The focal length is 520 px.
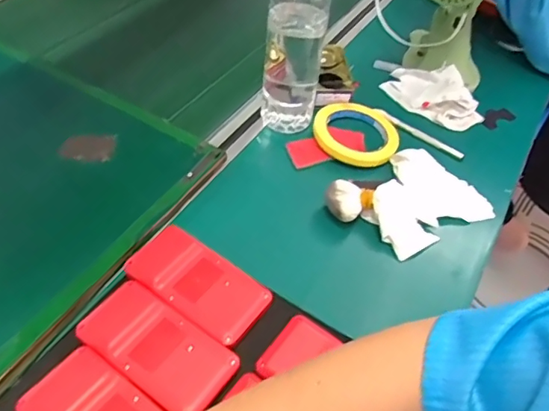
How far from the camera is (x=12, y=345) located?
17.21 inches

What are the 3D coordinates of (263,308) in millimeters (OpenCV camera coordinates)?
(-9, 88, 455)

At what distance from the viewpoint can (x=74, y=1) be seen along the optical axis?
1217mm

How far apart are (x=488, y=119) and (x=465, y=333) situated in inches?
18.59

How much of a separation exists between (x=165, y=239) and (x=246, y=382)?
151 millimetres

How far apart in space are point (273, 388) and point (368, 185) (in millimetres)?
321

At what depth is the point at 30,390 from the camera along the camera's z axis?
40.3 centimetres

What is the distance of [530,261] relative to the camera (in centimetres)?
136.7

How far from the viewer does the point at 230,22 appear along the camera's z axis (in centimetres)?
129.3

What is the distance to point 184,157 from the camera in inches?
22.78

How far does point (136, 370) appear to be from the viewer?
41.3 cm

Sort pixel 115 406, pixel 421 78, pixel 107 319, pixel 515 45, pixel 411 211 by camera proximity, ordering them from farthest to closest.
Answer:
pixel 515 45, pixel 421 78, pixel 411 211, pixel 107 319, pixel 115 406

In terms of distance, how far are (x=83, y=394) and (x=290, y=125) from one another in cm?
36.3

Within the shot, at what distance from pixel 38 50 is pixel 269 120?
0.851 meters

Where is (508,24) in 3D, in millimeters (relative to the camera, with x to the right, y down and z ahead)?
(369, -286, 779)

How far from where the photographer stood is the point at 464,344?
0.297 m

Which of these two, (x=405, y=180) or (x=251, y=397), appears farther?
(x=405, y=180)

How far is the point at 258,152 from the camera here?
615 millimetres

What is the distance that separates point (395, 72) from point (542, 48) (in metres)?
0.247

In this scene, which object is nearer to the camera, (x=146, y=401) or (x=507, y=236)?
(x=146, y=401)

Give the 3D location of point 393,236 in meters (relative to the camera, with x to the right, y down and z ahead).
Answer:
(0.124, 0.032, 0.534)

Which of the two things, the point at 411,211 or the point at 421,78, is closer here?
the point at 411,211

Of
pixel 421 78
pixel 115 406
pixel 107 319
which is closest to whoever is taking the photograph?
pixel 115 406
